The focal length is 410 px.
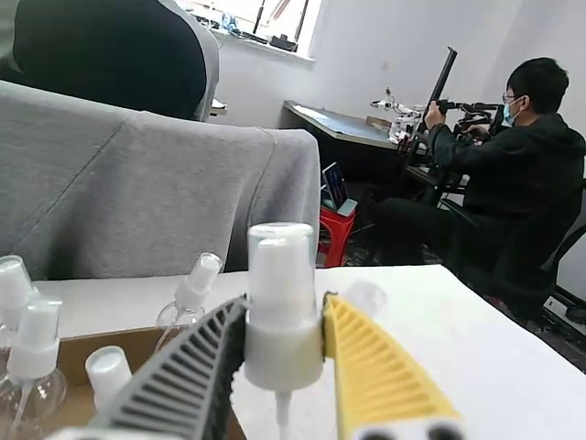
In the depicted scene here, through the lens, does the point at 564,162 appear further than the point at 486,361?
Yes

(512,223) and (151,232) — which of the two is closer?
(151,232)

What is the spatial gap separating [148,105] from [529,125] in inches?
55.58

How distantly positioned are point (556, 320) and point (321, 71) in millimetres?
2074

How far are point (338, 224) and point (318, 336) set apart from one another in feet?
5.48

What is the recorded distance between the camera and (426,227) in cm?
178.7

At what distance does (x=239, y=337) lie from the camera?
116 mm

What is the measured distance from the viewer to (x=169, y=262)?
1.878 ft

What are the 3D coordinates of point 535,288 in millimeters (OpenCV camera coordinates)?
(939, 259, 1615)

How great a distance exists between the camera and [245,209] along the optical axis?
0.63m

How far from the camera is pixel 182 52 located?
78.1 cm

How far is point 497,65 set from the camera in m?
2.95

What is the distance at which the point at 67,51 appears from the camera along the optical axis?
0.70 metres

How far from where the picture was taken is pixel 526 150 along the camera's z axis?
4.891 feet

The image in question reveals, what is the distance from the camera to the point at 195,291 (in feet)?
1.09

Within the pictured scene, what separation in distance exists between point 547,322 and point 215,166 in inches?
85.48

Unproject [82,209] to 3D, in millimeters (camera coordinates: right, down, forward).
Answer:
(-258, -15, 508)

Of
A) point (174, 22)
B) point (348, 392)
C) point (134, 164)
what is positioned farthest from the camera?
point (174, 22)

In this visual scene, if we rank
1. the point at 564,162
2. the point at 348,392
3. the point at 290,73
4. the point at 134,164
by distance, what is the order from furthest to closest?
the point at 290,73
the point at 564,162
the point at 134,164
the point at 348,392

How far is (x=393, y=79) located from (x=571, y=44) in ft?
3.67

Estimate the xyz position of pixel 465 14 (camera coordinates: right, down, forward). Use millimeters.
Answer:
(1255, -1515, 3032)

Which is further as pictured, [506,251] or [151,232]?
[506,251]

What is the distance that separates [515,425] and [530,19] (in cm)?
305.4
